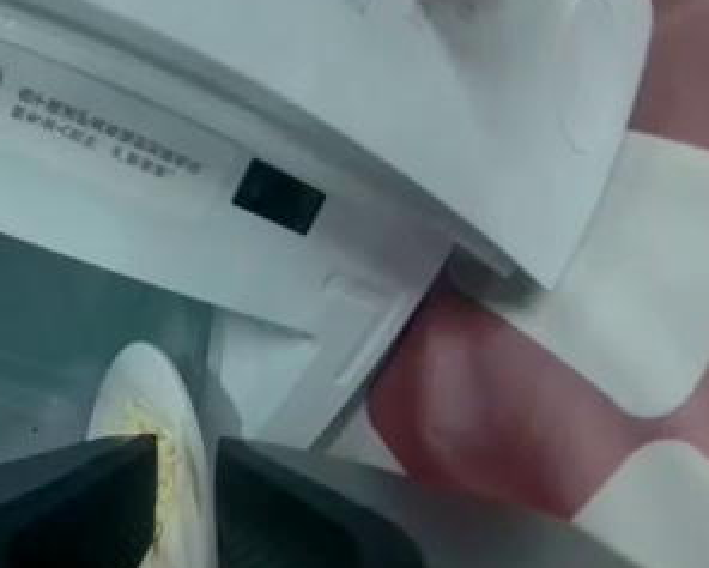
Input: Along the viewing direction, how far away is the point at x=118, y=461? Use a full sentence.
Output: The distance between the lens and the point at x=118, y=461 is 7.4 cm.
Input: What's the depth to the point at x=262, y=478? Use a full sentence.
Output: The point at x=262, y=478 sits 8.4 cm from the camera.
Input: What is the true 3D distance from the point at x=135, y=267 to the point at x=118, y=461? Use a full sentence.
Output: Measured in 3D, the distance from the point at x=135, y=267 to the point at x=118, y=461 is 5.2 cm.
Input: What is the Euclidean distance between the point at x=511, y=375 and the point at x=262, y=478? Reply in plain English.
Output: Straight-line distance, the point at x=511, y=375 to the point at x=262, y=478: 8.1 cm.
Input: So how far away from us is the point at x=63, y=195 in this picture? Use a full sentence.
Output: By my estimate, the point at x=63, y=195 is 5.4 cm from the camera.
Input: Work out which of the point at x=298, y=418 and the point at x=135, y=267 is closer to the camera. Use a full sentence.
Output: From the camera's viewpoint, the closer of the point at x=298, y=418 and the point at x=135, y=267 is the point at x=135, y=267.
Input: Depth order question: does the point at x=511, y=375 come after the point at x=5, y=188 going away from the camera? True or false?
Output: True.
